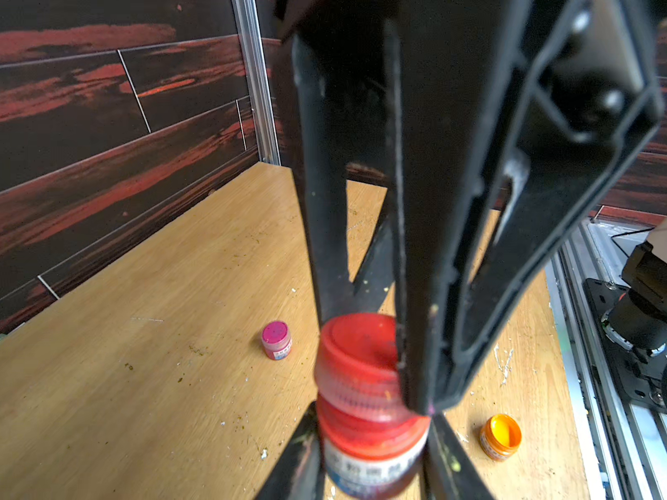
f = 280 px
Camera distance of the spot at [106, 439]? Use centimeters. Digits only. 30.7
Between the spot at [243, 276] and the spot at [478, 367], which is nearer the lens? spot at [478, 367]
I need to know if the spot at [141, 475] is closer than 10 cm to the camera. No.
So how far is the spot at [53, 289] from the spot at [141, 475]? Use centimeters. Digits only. 30.8
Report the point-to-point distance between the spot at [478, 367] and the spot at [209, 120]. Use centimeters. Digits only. 67.1
